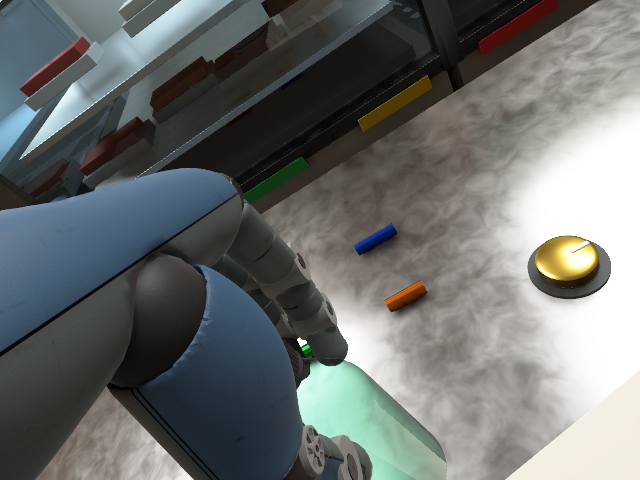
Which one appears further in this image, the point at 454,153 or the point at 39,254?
the point at 454,153

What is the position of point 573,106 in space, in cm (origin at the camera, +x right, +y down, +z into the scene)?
(55.8, -29.4, 90.4)

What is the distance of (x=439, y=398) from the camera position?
2.174 feet

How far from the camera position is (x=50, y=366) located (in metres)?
0.077

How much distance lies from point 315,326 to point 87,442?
104.6cm

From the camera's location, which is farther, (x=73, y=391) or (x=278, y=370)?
(x=278, y=370)

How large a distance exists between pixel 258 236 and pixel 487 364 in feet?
1.880

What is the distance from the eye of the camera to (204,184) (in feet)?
0.539

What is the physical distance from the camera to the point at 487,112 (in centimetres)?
103.4

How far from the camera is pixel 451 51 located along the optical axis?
128.2 cm

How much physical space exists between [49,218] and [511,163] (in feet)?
3.096

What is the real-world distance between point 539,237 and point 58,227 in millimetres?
802

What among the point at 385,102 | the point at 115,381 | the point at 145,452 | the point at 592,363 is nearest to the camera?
the point at 115,381

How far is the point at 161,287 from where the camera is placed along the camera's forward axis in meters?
0.108

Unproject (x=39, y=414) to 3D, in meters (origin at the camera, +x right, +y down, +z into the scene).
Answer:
(-0.051, 0.032, 0.074)

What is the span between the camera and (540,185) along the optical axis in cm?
81.9

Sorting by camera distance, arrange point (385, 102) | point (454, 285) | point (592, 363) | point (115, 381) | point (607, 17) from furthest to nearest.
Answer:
point (385, 102)
point (607, 17)
point (454, 285)
point (592, 363)
point (115, 381)

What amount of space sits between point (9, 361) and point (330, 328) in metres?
0.210

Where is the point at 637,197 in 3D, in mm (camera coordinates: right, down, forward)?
(545, -73, 705)

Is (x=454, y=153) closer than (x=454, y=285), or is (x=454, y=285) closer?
(x=454, y=285)

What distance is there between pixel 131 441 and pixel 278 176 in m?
0.880

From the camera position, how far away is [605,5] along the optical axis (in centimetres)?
106.3

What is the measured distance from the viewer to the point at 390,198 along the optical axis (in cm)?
101.6
